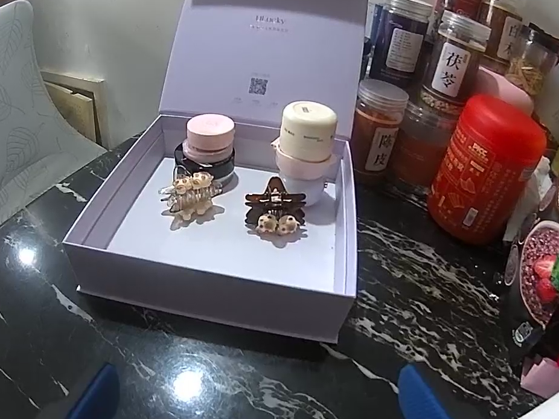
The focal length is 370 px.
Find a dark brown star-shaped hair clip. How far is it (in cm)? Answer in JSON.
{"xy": [276, 211], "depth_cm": 34.6}
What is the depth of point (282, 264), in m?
0.332
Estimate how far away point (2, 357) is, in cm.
24.3
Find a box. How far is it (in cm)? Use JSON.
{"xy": [273, 14], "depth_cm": 36.9}
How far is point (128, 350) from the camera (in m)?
0.265
